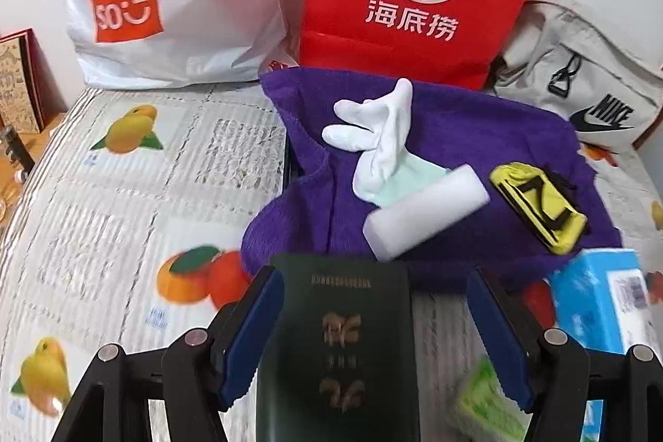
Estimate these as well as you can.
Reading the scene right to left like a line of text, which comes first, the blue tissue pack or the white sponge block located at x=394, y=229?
the blue tissue pack
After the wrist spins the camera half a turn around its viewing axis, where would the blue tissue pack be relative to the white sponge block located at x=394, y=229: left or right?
left
